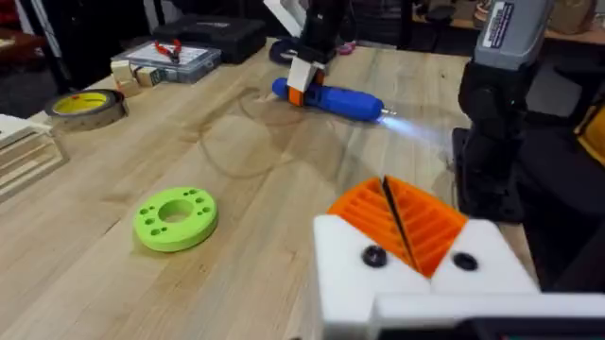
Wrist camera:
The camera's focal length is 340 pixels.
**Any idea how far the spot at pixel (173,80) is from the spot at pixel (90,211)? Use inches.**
15

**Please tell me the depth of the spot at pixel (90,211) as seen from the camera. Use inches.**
16

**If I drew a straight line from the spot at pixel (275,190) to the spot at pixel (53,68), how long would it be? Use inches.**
104

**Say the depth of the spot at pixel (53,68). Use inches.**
93

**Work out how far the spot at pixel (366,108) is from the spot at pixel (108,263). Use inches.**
17

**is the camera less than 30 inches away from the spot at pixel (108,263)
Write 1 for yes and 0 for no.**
1

